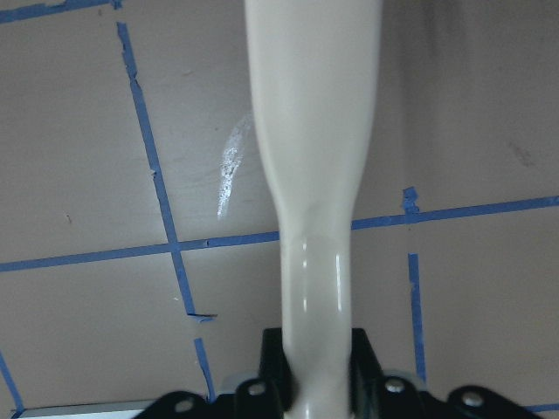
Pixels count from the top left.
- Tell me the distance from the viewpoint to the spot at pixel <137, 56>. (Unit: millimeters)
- 366 mm, roughly.
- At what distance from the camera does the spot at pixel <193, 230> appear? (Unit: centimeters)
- Around 41 cm.
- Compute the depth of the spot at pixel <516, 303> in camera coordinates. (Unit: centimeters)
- 42 cm.
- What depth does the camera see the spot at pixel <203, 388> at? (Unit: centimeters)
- About 47 cm.
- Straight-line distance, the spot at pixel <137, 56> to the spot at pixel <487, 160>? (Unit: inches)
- Straight line: 13 in.
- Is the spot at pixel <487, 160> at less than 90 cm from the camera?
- yep
